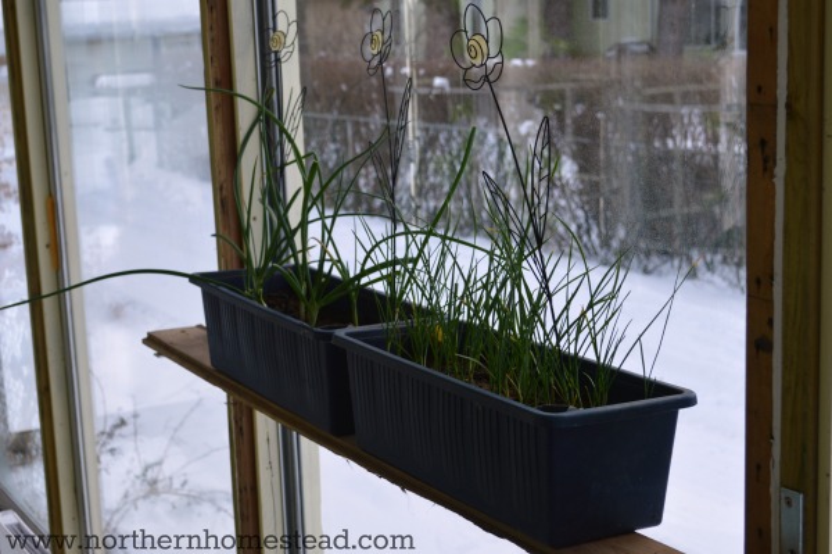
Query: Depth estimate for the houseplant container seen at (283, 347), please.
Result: The camera is 2.27 metres from the houseplant container seen at (283, 347).
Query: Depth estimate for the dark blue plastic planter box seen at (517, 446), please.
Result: The camera is 1.85 metres from the dark blue plastic planter box seen at (517, 446).
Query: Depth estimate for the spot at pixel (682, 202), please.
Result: The camera is 1.99 metres from the spot at pixel (682, 202).
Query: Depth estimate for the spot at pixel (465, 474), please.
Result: The camera is 1.93 metres from the spot at pixel (465, 474).
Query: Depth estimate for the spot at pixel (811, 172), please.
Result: The camera is 1.74 metres from the spot at pixel (811, 172).
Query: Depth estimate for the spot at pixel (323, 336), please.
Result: The camera is 2.17 metres from the spot at pixel (323, 336).
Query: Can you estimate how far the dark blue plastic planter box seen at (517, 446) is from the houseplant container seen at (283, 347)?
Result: Around 0.51 metres, point to point.
